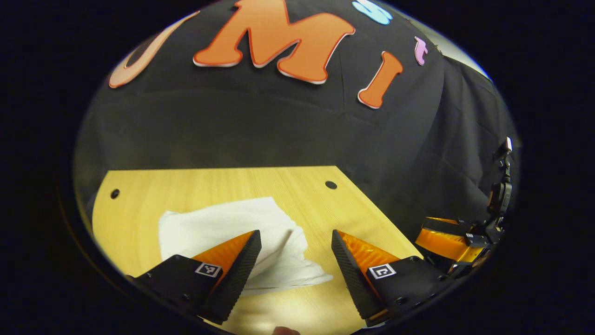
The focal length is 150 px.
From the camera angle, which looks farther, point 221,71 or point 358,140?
point 358,140

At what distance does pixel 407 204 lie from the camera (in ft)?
2.316

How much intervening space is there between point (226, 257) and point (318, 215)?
42.3 cm

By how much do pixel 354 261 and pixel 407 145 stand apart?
31.61 inches

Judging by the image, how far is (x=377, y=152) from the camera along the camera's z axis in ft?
2.425

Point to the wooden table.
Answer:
(139,200)

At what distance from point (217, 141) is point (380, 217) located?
70.5 centimetres

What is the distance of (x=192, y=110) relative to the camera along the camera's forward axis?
31.8 centimetres

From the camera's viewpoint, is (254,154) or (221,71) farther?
(254,154)

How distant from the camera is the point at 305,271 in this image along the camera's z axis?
276 mm

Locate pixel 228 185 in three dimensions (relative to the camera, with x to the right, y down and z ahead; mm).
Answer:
(-247, 58, 499)

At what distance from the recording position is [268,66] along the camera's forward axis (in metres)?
0.293

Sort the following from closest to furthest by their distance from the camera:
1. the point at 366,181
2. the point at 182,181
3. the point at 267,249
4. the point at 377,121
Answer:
the point at 267,249
the point at 182,181
the point at 377,121
the point at 366,181

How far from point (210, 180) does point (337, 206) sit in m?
0.491

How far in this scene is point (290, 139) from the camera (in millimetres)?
550

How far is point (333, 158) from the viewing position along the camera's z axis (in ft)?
2.417

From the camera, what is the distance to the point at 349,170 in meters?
0.843

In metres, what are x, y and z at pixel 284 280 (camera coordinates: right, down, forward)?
(-0.028, 0.277, 0.245)
